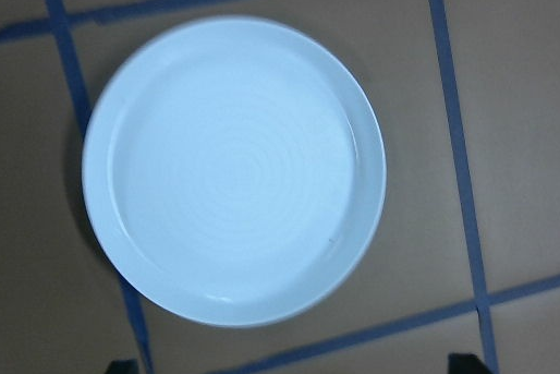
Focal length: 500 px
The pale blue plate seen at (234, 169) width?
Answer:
19.6 centimetres
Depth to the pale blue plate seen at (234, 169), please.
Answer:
32.6 centimetres
